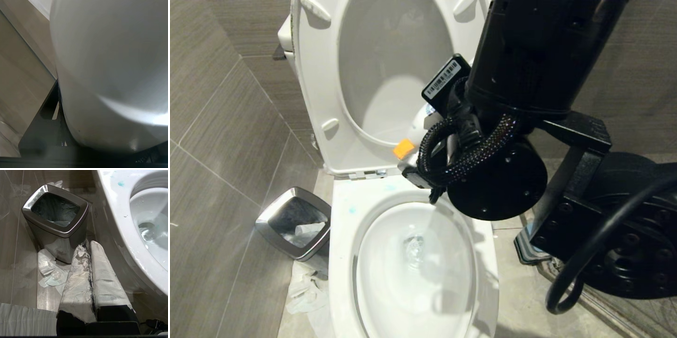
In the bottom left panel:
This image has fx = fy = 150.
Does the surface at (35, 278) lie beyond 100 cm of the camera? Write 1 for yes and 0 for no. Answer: 0
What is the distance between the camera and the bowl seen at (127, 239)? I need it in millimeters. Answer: About 379 mm.
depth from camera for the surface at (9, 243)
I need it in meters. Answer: 0.468 m or so.
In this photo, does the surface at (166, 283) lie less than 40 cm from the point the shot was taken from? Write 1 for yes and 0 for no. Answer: 1
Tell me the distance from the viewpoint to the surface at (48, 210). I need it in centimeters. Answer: The depth is 66.8 cm.
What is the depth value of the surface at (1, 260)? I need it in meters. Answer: Around 0.409 m.
